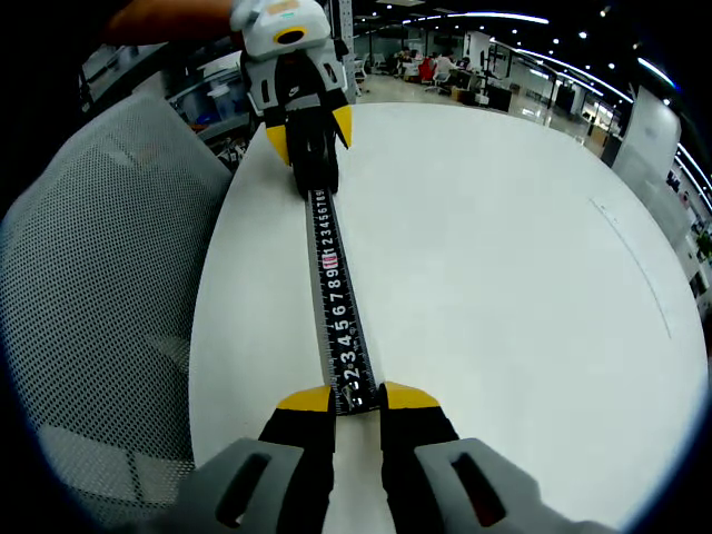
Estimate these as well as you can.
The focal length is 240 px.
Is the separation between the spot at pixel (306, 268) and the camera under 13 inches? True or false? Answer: true
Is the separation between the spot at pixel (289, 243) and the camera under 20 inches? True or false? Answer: true
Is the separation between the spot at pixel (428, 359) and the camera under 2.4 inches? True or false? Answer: false
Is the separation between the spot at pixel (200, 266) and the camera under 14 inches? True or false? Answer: true
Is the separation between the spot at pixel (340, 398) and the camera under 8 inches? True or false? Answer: true
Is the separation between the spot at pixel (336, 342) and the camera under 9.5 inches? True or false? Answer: true
